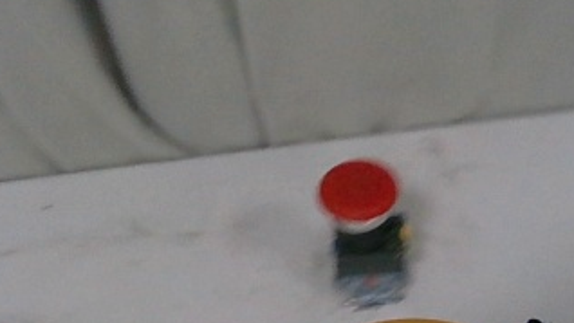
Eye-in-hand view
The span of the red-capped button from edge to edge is 38 millimetres.
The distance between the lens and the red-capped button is 335 millimetres.
